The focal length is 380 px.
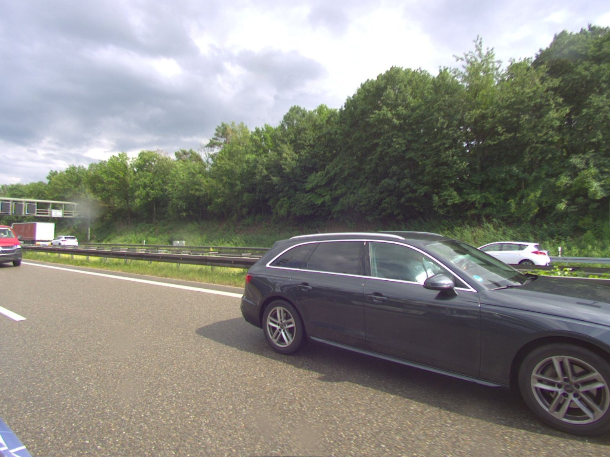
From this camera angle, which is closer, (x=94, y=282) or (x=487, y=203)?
(x=94, y=282)

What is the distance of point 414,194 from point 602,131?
14.4 metres

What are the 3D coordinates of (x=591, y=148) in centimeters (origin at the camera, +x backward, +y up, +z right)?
(-3044, 603, 2208)

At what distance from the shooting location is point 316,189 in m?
43.9

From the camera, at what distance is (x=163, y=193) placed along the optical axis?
69.5 meters

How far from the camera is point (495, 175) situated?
32.5 m

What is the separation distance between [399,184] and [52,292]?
31.8 metres

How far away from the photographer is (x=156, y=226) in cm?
6972

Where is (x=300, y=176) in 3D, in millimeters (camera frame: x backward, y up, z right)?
(-46770, 6211, -540)

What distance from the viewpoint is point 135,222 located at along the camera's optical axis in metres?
74.9

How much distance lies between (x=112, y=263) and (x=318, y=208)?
101 feet

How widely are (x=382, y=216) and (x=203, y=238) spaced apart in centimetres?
2652

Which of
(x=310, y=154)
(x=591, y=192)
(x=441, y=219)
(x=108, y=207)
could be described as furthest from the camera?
(x=108, y=207)

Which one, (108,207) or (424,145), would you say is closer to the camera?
(424,145)

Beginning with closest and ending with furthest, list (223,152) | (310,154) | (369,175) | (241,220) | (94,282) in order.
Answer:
1. (94,282)
2. (369,175)
3. (310,154)
4. (241,220)
5. (223,152)

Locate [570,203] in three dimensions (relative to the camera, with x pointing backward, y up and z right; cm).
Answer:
(-2958, 181, 1999)

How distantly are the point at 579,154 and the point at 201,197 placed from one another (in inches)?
1794

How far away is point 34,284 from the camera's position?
1091cm

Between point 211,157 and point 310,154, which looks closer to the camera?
point 310,154

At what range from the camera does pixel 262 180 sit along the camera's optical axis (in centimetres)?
4708

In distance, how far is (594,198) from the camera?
98.5 feet

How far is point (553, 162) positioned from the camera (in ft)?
103

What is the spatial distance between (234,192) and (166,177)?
766 inches
